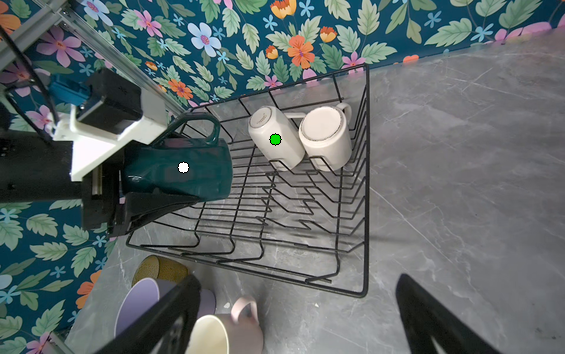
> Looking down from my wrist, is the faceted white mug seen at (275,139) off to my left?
Yes.
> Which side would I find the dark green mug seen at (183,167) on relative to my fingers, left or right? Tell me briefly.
Left for the dark green mug seen at (183,167).
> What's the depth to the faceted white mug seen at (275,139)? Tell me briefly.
Looks like 0.349 m.
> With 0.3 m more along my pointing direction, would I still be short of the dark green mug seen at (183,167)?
No.
